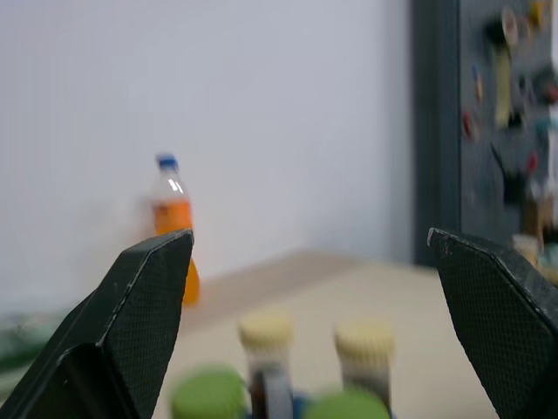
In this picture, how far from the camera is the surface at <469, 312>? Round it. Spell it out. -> eight centimetres
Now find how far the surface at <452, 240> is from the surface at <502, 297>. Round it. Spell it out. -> two centimetres
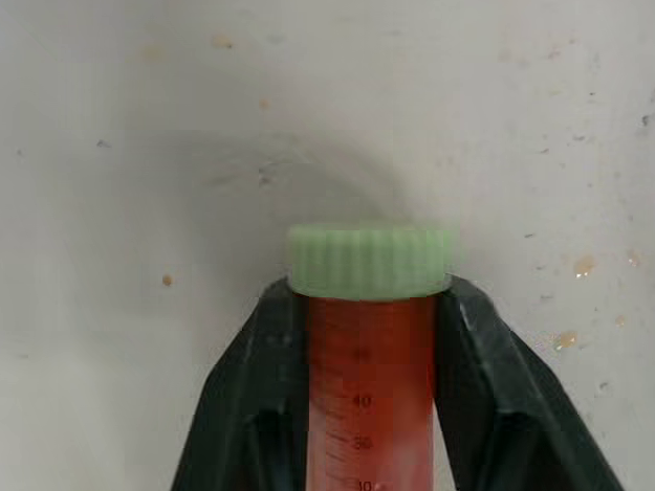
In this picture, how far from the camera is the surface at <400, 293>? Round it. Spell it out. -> eight centimetres
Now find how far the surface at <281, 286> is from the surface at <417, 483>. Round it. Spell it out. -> five centimetres
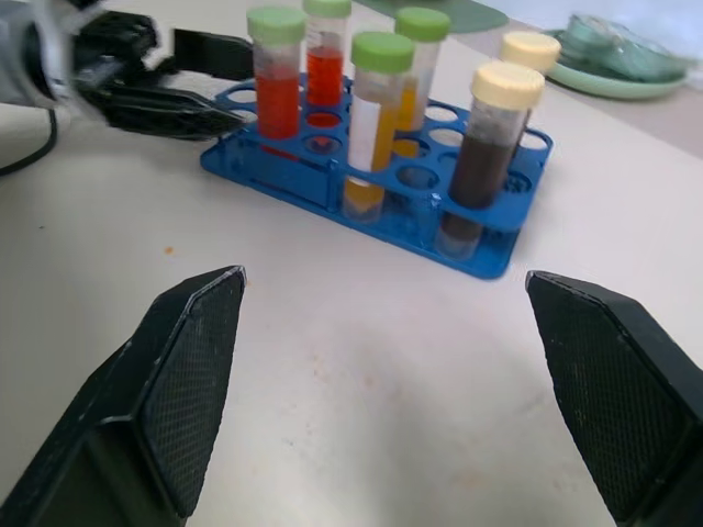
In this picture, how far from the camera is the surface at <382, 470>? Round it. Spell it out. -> eighteen centimetres
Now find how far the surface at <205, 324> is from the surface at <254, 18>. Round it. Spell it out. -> twenty-three centimetres
